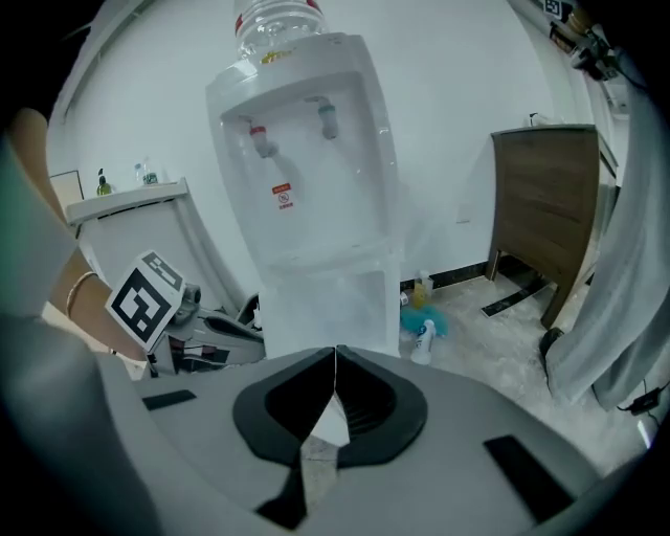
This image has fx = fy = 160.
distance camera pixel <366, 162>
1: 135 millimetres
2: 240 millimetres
2
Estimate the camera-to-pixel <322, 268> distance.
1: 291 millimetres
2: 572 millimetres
1
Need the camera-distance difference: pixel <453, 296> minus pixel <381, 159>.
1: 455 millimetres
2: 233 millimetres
1
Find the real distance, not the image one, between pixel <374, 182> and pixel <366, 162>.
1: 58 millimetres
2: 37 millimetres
2
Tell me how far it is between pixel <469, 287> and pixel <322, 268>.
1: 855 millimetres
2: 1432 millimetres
1
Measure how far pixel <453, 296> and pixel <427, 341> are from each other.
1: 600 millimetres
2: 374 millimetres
2
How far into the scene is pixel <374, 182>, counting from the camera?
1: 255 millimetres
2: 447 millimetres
1
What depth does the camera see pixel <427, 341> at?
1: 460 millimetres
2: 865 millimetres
1
